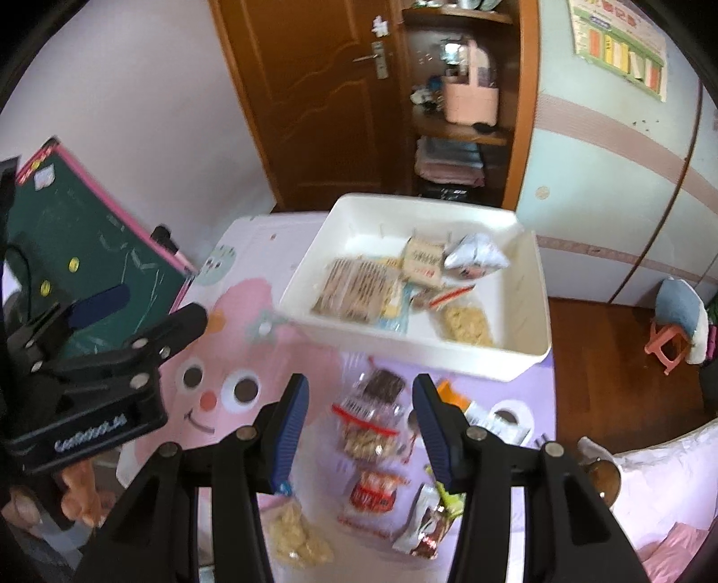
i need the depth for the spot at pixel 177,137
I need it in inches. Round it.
32
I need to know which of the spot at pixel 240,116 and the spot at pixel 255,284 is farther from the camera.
spot at pixel 240,116
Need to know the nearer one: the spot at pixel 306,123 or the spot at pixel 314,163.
spot at pixel 306,123
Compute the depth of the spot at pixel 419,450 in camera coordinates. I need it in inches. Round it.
11
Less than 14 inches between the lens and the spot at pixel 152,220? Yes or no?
no
